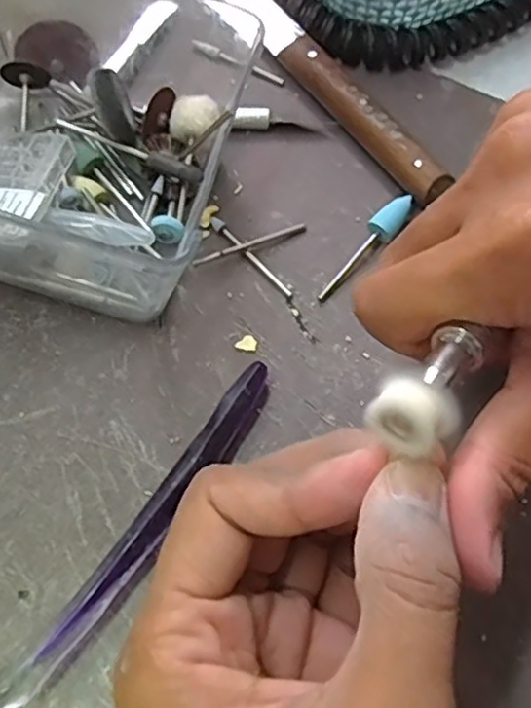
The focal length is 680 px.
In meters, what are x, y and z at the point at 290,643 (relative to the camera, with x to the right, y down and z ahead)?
(0.006, 0.070, 0.170)

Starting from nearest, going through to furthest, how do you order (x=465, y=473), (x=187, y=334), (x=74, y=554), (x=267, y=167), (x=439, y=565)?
(x=439, y=565)
(x=465, y=473)
(x=74, y=554)
(x=187, y=334)
(x=267, y=167)

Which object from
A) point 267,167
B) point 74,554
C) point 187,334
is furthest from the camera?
point 267,167

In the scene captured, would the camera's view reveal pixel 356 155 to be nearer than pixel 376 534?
No

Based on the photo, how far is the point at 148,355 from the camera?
0.750ft

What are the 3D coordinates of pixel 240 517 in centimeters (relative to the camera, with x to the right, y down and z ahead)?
(-0.6, 3.6, 15.5)

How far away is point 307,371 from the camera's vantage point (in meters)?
0.227

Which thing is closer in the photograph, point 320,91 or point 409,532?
point 409,532

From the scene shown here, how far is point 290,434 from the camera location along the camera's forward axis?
0.716 feet

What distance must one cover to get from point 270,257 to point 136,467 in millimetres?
86

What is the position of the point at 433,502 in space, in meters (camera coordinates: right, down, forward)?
(0.035, 0.031, 0.147)

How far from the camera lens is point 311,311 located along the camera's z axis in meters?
0.235

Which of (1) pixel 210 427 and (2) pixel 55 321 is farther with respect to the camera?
(2) pixel 55 321

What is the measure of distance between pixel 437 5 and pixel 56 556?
248mm

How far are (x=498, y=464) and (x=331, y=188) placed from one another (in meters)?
0.135

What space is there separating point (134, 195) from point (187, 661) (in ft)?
0.520

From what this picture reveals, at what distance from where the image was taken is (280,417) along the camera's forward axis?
221 millimetres

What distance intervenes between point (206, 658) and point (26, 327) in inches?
5.20

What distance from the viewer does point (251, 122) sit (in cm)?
26.0

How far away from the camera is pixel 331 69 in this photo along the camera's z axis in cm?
25.9

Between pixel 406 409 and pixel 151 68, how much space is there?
19.5 cm

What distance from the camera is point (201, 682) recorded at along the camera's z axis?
142 mm

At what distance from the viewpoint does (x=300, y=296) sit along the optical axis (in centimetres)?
23.7
